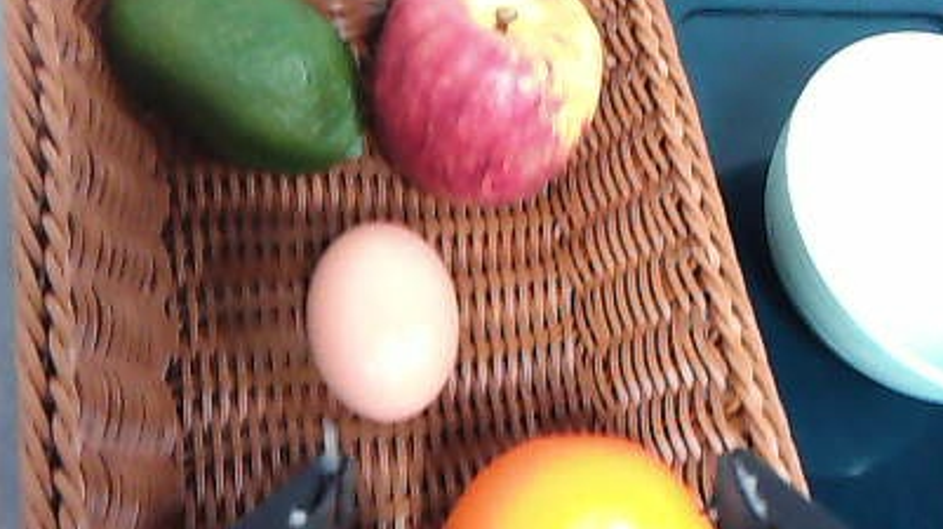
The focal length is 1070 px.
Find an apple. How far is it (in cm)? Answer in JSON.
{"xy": [492, 52], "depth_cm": 30.4}
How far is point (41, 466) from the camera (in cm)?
24.4
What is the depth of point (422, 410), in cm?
33.4
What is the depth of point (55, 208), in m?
0.268
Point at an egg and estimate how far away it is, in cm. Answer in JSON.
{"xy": [382, 299], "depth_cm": 29.9}
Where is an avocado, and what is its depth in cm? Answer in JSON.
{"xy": [219, 48], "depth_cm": 30.0}
